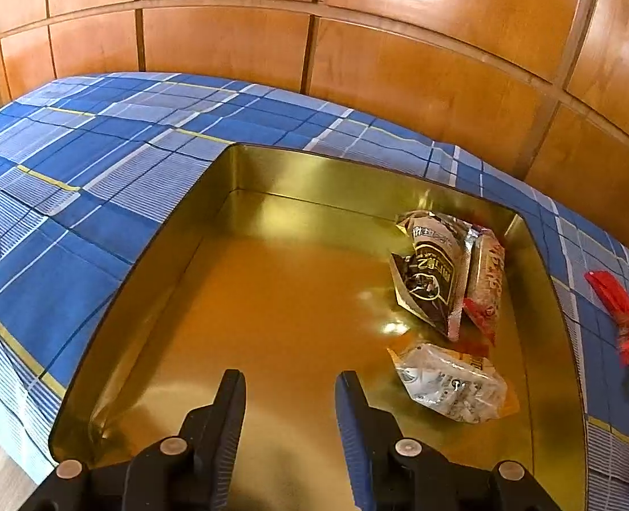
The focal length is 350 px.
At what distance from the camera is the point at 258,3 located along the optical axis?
474 mm

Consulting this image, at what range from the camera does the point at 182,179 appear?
0.332 metres

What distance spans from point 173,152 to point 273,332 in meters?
0.260

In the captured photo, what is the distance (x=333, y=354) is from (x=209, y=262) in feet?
0.380

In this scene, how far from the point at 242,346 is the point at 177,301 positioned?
0.058 m

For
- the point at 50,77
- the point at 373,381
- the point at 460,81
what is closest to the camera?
the point at 373,381

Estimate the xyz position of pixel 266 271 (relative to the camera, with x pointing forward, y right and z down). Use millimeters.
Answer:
(260, -36, 12)

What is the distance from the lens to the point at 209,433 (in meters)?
0.080

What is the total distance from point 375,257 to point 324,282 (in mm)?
54

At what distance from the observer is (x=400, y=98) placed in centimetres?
50.6

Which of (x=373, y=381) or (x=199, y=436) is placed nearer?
(x=199, y=436)

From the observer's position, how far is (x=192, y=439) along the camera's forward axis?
3.01 inches

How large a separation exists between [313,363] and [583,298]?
1.062 ft

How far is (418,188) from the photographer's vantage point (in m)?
0.294

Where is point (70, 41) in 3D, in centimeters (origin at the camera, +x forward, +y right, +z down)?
(60.9, -60.1, -57.5)

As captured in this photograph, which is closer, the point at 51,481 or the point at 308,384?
the point at 51,481

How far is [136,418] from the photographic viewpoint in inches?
6.49

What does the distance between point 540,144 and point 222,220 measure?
1.613 feet

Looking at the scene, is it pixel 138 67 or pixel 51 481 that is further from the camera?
pixel 138 67

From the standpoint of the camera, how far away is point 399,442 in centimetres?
7.8

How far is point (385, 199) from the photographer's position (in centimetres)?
30.8

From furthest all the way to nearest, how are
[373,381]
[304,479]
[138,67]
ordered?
[138,67] → [373,381] → [304,479]

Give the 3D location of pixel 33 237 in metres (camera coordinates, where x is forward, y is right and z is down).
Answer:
(0.248, -0.258, -0.023)
